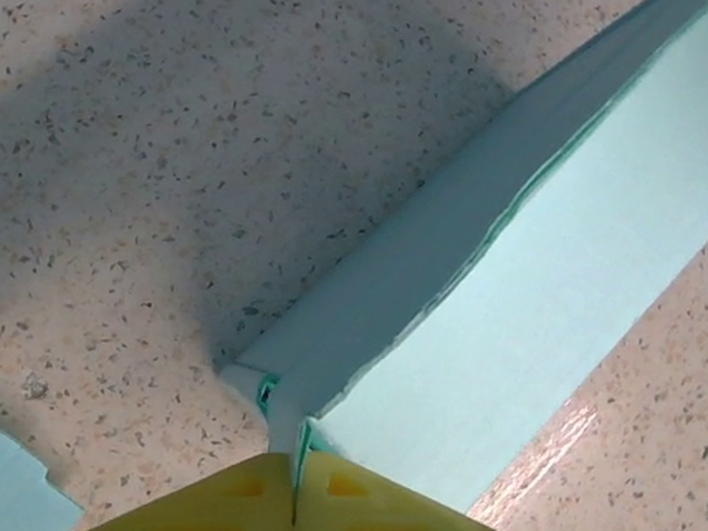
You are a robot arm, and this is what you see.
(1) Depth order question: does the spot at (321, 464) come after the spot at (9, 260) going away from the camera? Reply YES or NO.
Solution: NO.
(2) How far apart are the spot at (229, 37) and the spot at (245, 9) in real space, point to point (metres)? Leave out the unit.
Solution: 0.012
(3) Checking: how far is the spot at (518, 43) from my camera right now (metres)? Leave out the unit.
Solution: 0.256
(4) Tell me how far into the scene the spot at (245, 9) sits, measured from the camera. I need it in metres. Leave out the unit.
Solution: 0.224
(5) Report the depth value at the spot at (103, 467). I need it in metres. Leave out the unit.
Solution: 0.198
